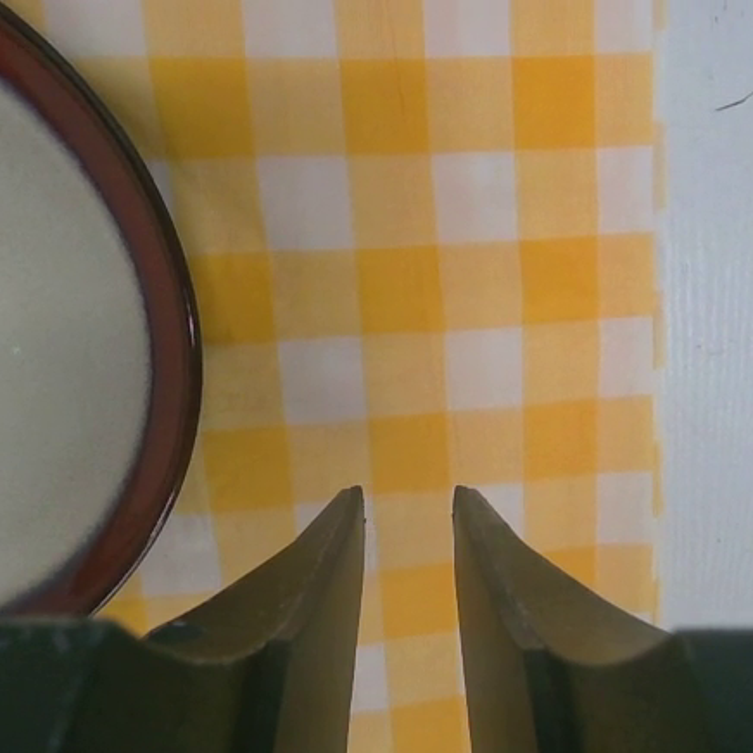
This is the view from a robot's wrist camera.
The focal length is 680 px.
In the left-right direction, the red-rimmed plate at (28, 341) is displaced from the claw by 4.1 in to the left.
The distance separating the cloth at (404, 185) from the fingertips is 3.9 in.
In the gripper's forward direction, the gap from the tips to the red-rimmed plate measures 2.1 in.
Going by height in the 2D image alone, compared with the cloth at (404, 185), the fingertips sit lower.
